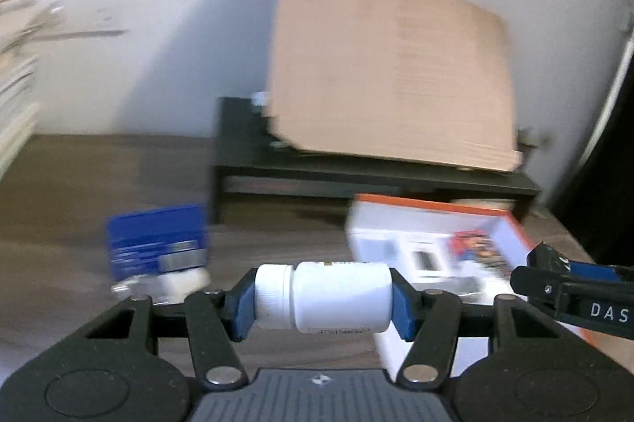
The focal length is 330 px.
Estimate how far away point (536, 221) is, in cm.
52.7
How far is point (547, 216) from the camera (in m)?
0.56
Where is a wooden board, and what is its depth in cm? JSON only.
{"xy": [385, 65], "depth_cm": 38.7}
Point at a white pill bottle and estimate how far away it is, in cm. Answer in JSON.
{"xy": [314, 296], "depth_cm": 12.0}
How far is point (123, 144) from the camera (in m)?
0.44
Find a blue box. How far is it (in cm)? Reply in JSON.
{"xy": [162, 240], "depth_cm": 24.7}
